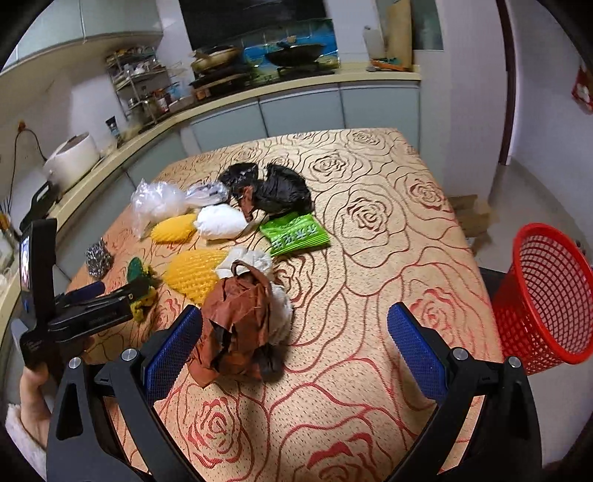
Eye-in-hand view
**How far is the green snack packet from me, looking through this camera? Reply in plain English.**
The green snack packet sits 0.219 metres from the camera.

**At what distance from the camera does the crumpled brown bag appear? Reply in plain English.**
Seen from the camera, the crumpled brown bag lies at a depth of 0.112 metres.

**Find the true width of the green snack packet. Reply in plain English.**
Width-wise, the green snack packet comes in at 0.055 metres.

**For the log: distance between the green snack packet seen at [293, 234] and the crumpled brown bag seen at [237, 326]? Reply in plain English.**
From the green snack packet to the crumpled brown bag it is 0.123 metres.

